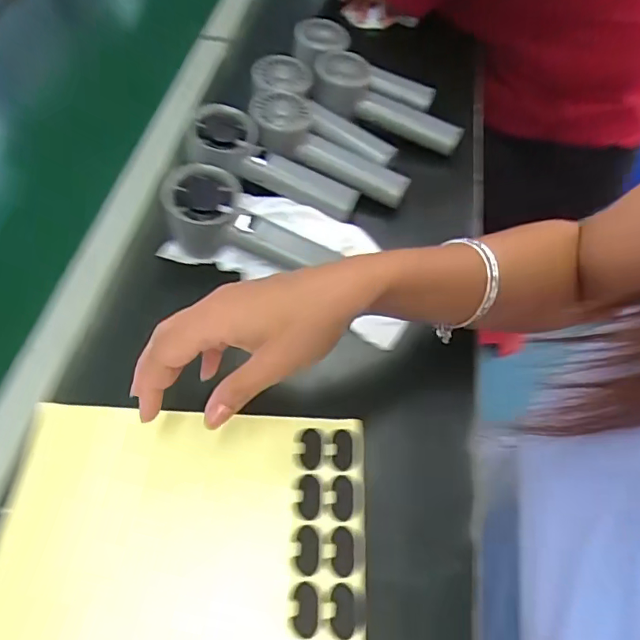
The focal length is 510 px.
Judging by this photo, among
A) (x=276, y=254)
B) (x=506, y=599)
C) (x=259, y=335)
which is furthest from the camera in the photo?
(x=276, y=254)

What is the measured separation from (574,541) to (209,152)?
0.38 metres

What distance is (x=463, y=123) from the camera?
0.52 metres

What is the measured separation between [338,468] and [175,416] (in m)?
0.12

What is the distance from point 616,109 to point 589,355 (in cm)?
62.0

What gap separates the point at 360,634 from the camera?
29.4 cm

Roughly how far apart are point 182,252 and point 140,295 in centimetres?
5.1

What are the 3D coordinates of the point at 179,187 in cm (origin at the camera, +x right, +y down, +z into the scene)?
(-11.0, -10.4, 39.8)

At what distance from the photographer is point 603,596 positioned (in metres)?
0.19

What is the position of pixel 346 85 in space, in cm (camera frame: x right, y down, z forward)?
(2.6, -22.9, 49.7)

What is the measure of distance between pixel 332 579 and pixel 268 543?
0.04 meters

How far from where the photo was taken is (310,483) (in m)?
0.34

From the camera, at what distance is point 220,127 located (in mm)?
446

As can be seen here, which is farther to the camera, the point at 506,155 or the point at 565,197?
the point at 565,197

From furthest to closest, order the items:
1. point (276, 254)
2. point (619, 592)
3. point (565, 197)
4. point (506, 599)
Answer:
point (565, 197)
point (276, 254)
point (506, 599)
point (619, 592)

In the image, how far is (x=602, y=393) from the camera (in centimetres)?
20.8

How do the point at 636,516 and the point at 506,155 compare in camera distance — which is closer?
the point at 636,516

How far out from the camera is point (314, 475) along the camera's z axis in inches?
13.51

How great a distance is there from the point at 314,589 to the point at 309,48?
0.48 metres

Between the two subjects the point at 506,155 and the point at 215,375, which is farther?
the point at 506,155

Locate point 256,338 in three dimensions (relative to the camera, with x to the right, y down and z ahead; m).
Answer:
(-0.035, 0.010, 0.281)

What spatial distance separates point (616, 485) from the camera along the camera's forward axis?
0.645ft

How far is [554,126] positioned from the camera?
2.294 feet
